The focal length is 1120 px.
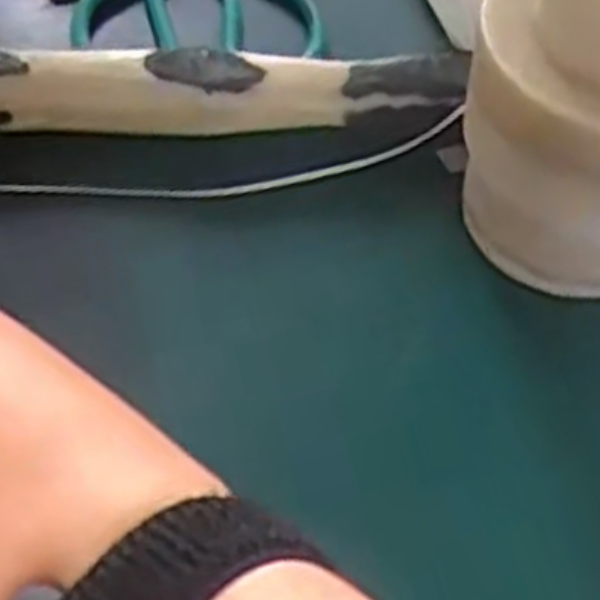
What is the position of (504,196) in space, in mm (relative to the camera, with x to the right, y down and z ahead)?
(82, -42, 452)

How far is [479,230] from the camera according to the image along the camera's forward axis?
0.48 metres

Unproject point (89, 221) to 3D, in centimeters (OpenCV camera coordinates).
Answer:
(-8.9, -3.3, 47.4)

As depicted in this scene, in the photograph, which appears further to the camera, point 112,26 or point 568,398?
point 112,26

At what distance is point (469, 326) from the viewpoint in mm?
484

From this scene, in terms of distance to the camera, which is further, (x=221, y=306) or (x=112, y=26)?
(x=112, y=26)

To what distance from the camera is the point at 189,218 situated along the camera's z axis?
47.8 centimetres

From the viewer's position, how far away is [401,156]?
50.1 centimetres

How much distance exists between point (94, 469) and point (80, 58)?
1.027 ft

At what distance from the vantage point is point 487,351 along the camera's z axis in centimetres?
48.2

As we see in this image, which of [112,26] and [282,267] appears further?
[112,26]

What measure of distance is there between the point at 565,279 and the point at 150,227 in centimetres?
17.4

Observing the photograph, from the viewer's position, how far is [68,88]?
478mm

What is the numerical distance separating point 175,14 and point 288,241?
0.16 m

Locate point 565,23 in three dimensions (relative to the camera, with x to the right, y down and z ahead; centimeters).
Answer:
(9.2, -9.6, 38.5)

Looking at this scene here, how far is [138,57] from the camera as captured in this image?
1.576 feet

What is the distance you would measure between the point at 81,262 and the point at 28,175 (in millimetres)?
46

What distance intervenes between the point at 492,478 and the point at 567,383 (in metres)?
0.05

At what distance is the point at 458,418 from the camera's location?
0.49 metres

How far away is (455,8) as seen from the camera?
56.0 cm

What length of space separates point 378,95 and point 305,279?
0.09 metres
